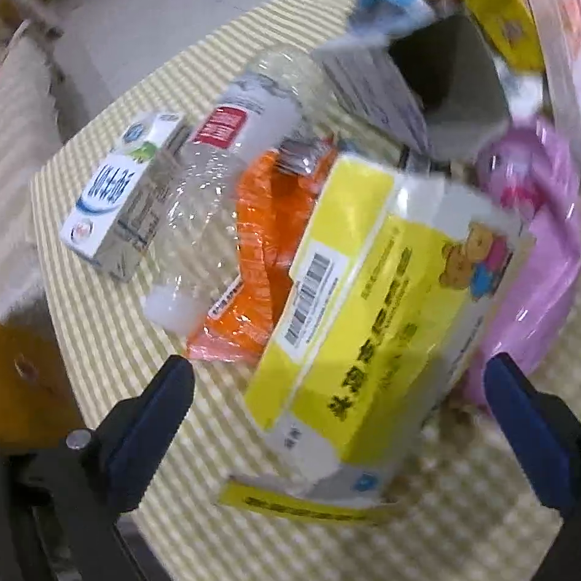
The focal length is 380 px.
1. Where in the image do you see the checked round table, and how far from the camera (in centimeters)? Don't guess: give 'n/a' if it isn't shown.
(466, 523), 13.9 cm
